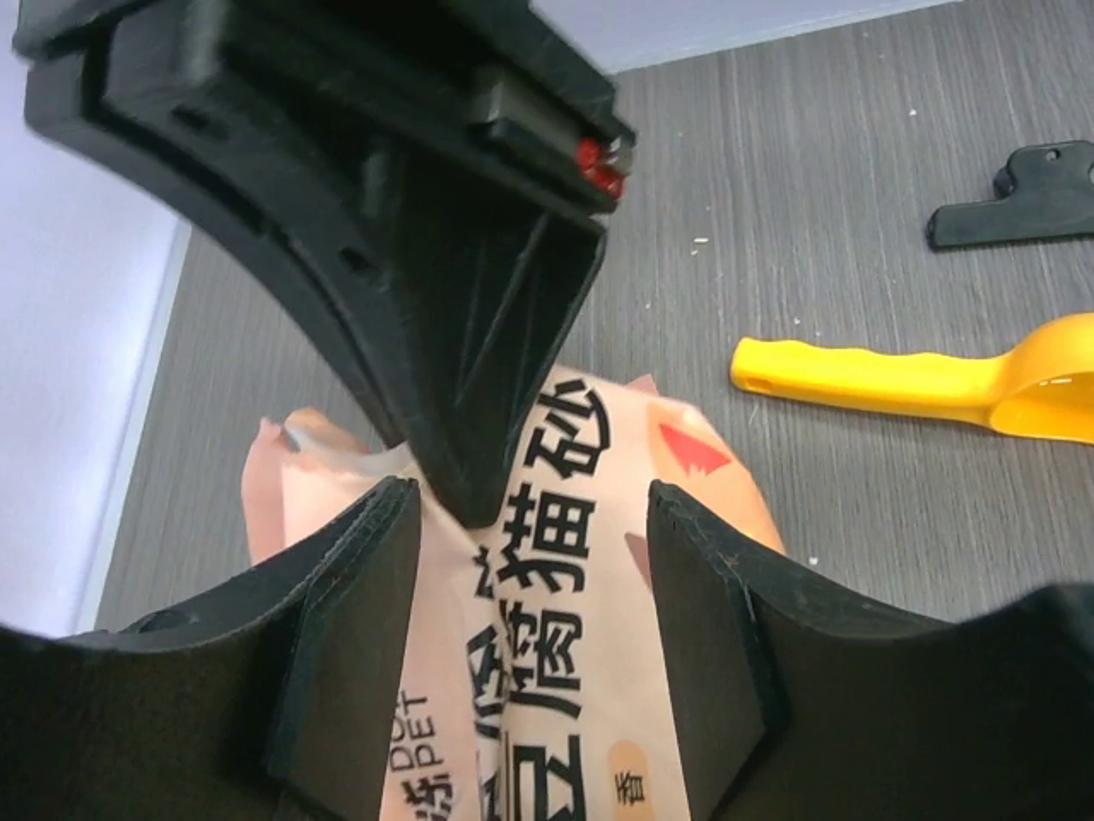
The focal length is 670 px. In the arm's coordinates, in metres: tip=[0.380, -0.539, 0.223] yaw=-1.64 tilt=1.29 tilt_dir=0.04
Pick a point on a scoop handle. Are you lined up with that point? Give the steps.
Scoop handle: at (935, 385)
Spot straight below the gripper: (580, 530)
Offset right in the picture ~ 0.122 m
Offset up in the picture ~ 0.080 m
Picture right, in the arm's axes = (cos(yaw), sin(yaw)) = (cos(-1.64), sin(-1.64)) = (-0.069, -0.998)
Picture up, in the arm's axes = (-sin(yaw), cos(yaw)) = (0.998, -0.069)
Move = offset right * picture right + offset up * picture up = 0.122 * (-0.069, -0.998) + 0.080 * (0.998, -0.069) = (0.071, -0.127) m
New position = tip + move = (0.380, -0.539) + (0.071, -0.127) = (0.451, -0.666) m
Distance to move = sqrt(0.071**2 + (-0.127)**2) = 0.145 m
Lined up (within 0.02 m)? 0.145 >= 0.02, so no
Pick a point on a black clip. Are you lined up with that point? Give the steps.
Black clip: at (1046, 180)
Spot straight below the gripper: (580, 530)
Offset right in the picture ~ 0.192 m
Offset up in the picture ~ 0.183 m
Picture right, in the arm's axes = (cos(yaw), sin(yaw)) = (cos(-1.64), sin(-1.64)) = (-0.069, -0.998)
Picture up, in the arm's axes = (-sin(yaw), cos(yaw)) = (0.998, -0.069)
Move = offset right * picture right + offset up * picture up = 0.192 * (-0.069, -0.998) + 0.183 * (0.998, -0.069) = (0.169, -0.204) m
New position = tip + move = (0.380, -0.539) + (0.169, -0.204) = (0.549, -0.743) m
Distance to move = sqrt(0.169**2 + (-0.204)**2) = 0.265 m
Lined up (within 0.02 m)? 0.265 >= 0.02, so no
